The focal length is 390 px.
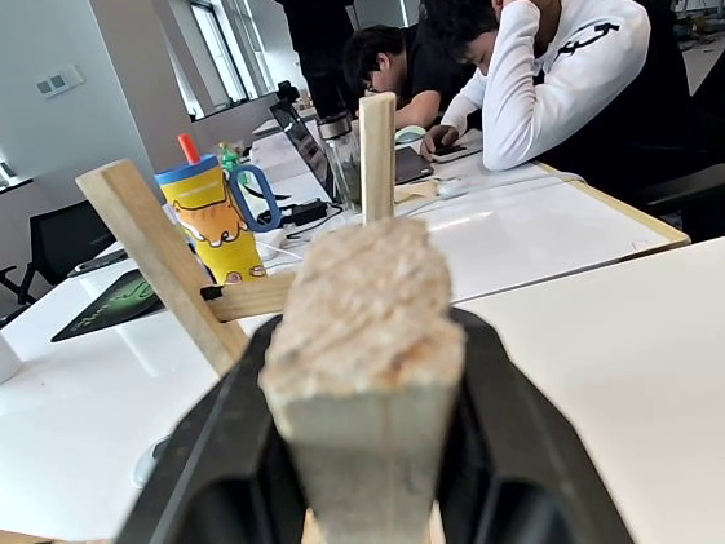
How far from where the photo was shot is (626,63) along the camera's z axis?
67.3 centimetres

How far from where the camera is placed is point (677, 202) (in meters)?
0.71

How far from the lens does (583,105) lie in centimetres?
69.4

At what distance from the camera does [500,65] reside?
724 millimetres

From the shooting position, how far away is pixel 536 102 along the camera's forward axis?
710 millimetres

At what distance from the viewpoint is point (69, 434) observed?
0.42m

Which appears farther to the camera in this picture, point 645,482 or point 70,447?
point 70,447

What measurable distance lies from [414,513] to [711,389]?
0.29 metres

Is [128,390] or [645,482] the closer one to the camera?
[645,482]

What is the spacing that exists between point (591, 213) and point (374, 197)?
0.51 meters

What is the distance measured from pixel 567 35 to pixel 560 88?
0.410ft

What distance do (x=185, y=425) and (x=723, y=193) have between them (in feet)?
3.13

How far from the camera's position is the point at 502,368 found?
66 millimetres

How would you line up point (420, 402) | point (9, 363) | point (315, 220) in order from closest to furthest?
1. point (420, 402)
2. point (9, 363)
3. point (315, 220)

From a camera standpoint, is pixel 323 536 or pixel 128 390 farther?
pixel 128 390

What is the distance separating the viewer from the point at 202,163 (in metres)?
0.51

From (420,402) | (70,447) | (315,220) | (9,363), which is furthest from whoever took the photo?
(315,220)

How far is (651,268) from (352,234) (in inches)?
16.36

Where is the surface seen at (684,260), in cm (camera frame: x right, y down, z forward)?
(31.1, -1.1, 38.2)

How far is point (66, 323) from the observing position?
2.454 feet

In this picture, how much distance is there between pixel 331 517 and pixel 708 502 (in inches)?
9.62

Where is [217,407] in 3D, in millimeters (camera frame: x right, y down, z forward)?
(-23, 22, 62)

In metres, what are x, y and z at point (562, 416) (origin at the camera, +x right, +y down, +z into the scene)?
(0.031, 0.022, 0.060)
